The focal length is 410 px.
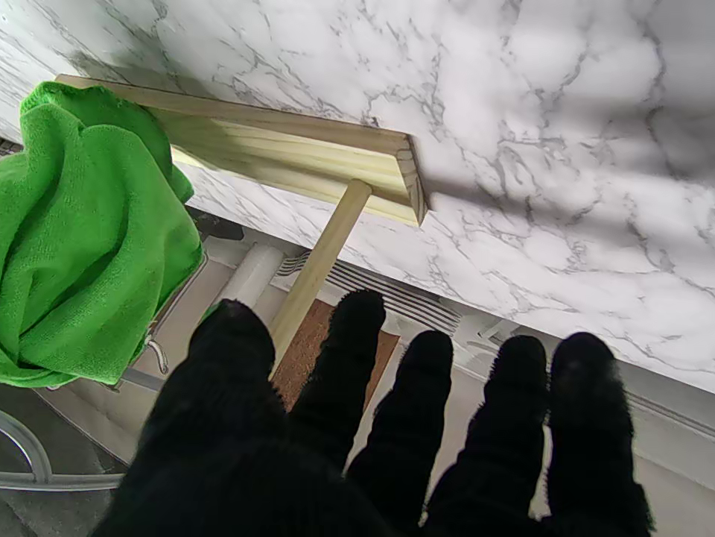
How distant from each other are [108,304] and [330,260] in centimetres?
13.7

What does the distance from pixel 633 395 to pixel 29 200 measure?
21.46 inches

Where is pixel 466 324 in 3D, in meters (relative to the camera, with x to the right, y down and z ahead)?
(0.128, 0.065, 0.472)

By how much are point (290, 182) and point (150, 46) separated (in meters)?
0.116

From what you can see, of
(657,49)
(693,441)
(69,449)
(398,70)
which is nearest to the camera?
(657,49)

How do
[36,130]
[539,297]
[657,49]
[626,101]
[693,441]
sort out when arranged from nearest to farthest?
1. [657,49]
2. [626,101]
3. [36,130]
4. [539,297]
5. [693,441]

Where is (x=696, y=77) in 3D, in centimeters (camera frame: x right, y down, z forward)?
(10.5, -5.9, 12.5)

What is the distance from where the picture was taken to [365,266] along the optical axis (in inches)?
19.59

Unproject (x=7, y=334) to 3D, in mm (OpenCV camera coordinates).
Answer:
(-197, 37, 228)

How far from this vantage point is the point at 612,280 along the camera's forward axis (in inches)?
10.27

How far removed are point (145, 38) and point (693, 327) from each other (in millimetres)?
394

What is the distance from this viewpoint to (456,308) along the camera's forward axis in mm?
477

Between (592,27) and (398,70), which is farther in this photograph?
(398,70)

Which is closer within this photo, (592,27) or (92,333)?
(592,27)

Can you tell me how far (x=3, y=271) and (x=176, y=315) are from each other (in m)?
0.369

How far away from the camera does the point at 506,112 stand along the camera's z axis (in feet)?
0.569

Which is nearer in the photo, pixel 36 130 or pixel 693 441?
pixel 36 130

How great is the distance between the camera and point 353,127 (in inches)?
9.06

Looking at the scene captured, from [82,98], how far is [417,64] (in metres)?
0.232

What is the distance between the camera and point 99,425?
0.526 metres

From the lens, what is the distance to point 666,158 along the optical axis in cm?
15.7

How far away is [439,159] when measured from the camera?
225mm

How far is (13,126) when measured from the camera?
655 mm
